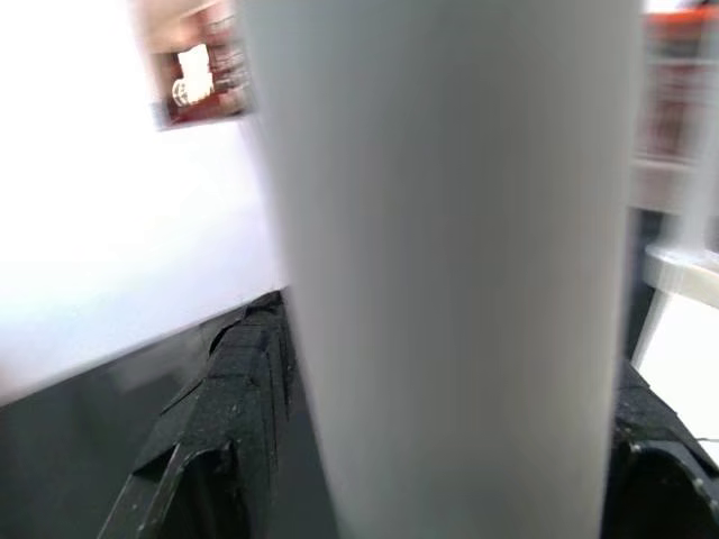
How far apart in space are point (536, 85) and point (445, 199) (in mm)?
14

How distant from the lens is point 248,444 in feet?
0.214

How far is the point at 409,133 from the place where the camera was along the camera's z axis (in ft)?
0.151

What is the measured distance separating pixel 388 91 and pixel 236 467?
0.173 feet

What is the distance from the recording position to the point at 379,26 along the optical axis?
42 mm

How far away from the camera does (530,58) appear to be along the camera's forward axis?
0.138 feet

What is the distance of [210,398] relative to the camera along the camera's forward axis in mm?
65

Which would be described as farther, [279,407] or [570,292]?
[279,407]

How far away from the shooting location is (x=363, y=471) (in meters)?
0.063

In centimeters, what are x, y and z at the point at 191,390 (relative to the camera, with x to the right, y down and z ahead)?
(-2.6, 1.9, 6.9)

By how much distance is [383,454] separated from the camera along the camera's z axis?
0.197 ft

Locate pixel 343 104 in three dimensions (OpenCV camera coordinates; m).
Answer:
(-0.002, -0.016, 0.045)

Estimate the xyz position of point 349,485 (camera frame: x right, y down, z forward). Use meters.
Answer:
(-0.002, 0.033, 0.066)

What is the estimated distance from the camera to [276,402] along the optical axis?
0.078 metres

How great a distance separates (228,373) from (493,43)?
0.056m

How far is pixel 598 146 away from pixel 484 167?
1.1cm

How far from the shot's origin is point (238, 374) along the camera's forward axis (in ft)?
0.226

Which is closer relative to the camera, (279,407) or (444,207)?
(444,207)
